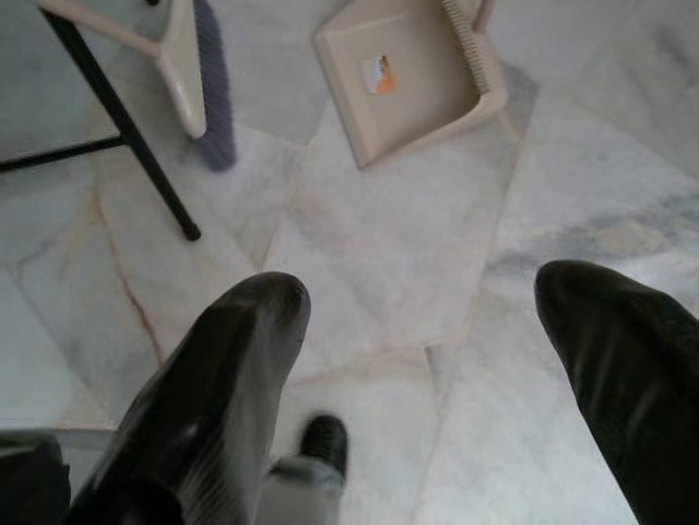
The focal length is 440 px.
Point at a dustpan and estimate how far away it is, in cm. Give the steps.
Position in the image: (413, 79)
Opposite edges: (333, 93), (488, 37)
Size in pixels = sqrt((488 - 333)^2 + (93 - 37)^2) = 165 px
True size ≈ 24.9 cm
Depth = focal length * true size / size in pixels = 440 * 24.9 / 165 = 66.4 cm
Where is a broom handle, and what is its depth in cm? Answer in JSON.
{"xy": [482, 15], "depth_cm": 60.6}
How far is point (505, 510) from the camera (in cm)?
64.7
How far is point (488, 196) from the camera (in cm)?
70.0
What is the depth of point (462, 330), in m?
0.678
